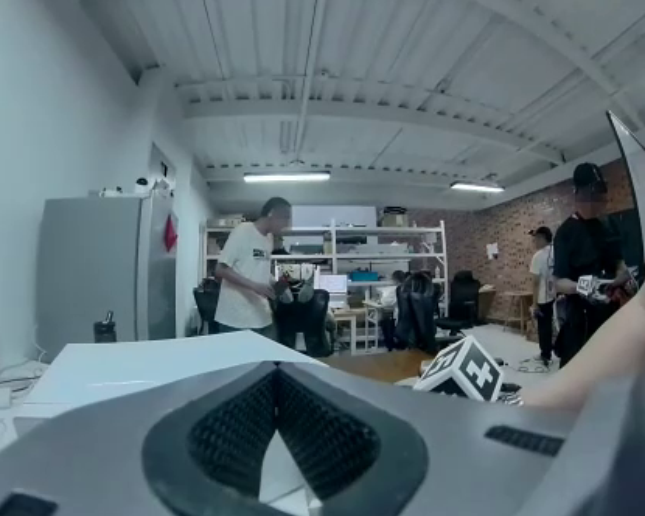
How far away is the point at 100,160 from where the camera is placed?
100.4cm

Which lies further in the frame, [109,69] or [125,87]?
[125,87]

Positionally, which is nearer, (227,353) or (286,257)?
(227,353)

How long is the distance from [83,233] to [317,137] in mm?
2851

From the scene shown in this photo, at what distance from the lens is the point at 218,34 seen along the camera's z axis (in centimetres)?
121.0

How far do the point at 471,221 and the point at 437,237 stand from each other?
55.41 inches

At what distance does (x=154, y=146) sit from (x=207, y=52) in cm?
90.6

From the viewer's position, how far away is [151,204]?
0.766m

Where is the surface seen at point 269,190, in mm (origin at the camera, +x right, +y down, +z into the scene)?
(-876, -1160, 3816)

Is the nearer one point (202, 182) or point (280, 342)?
point (280, 342)

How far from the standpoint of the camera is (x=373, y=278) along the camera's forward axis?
12.248 ft

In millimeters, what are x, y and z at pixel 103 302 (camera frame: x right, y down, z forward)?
(-847, 189, 668)

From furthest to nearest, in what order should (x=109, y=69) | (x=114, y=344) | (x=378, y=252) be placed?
(x=378, y=252) → (x=109, y=69) → (x=114, y=344)

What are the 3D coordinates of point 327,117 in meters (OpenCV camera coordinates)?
(0.090, -1.414, 2.171)

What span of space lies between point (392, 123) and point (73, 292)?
2.935 m

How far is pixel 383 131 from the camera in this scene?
2788 mm

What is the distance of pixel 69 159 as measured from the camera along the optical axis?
74.2 cm

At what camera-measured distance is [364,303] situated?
11.308 ft

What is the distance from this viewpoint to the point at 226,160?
3.240 metres

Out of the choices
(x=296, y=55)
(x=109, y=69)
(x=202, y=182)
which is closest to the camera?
(x=109, y=69)

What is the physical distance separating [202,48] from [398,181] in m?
3.495

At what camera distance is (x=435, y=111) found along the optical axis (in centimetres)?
235.5

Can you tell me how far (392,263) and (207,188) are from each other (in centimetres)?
362.9
